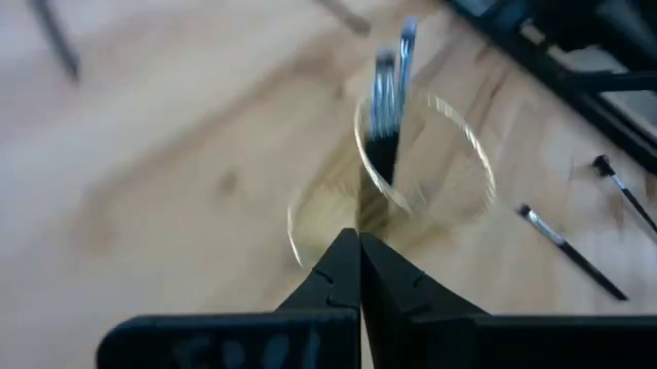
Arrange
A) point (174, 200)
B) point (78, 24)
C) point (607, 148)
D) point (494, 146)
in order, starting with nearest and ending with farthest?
point (174, 200) → point (78, 24) → point (494, 146) → point (607, 148)

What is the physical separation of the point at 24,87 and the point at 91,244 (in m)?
0.11

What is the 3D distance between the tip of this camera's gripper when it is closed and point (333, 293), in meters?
0.05

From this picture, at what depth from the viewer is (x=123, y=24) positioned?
0.821ft

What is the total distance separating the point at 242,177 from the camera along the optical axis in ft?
0.74

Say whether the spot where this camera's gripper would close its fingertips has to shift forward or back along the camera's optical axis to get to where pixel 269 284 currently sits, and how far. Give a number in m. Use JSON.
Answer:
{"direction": "forward", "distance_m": 0.088}

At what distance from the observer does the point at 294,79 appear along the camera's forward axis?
0.29m

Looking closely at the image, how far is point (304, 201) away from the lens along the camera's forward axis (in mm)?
235

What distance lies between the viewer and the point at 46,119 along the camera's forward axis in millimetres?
193

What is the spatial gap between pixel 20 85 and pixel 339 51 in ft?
0.84

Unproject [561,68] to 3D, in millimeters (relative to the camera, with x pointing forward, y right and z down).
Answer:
(512, 357, -186)

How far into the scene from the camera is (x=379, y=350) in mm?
78

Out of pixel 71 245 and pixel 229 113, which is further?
pixel 229 113

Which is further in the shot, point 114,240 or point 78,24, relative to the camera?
point 78,24

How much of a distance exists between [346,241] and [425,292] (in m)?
0.03

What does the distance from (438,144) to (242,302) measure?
241 millimetres

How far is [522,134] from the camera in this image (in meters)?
0.41

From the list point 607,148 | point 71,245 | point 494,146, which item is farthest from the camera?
point 607,148

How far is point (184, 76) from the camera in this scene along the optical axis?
0.816ft

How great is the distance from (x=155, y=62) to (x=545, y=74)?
528mm

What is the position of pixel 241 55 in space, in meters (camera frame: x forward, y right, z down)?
(0.284, -0.077, -0.113)

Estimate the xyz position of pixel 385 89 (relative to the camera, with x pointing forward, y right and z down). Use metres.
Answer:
(0.157, 0.026, -0.046)

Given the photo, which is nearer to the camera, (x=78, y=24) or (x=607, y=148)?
(x=78, y=24)

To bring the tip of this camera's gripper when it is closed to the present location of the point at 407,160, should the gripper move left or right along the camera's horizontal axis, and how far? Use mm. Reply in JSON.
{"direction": "right", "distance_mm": 58}

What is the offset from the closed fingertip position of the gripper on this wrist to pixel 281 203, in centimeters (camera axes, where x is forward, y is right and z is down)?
(11.8, -4.4, -0.8)

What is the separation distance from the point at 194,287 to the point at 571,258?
34.4cm

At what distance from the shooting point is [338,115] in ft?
0.97
